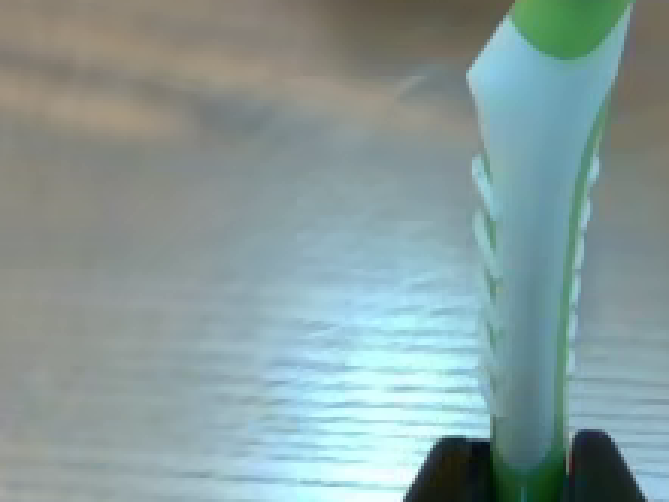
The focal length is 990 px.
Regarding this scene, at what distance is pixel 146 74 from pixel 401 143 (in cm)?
5.2

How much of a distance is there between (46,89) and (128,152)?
2.0 cm

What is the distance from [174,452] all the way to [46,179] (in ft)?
0.203

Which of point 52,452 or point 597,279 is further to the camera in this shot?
point 52,452

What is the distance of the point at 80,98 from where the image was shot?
202mm

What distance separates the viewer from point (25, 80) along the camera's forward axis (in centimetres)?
20.2

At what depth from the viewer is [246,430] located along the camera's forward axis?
0.215 meters

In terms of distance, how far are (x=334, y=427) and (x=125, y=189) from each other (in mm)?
65

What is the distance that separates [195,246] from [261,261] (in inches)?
0.54

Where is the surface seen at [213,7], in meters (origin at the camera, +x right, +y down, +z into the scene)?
(-0.023, -0.048, 0.193)

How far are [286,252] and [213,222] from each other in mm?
16

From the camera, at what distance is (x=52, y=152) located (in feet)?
0.674

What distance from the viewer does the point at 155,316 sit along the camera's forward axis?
211 millimetres

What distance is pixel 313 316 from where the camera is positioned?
20.7 centimetres

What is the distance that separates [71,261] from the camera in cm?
21.1

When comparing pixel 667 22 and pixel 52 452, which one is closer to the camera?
pixel 667 22

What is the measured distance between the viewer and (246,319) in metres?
0.209

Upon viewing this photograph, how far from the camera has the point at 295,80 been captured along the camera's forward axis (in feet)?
0.639

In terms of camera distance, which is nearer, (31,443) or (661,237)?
(661,237)

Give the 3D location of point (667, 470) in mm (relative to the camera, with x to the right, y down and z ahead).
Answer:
(70, 46, 205)

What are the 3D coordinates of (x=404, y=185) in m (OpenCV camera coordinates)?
(0.014, -0.013, 0.197)
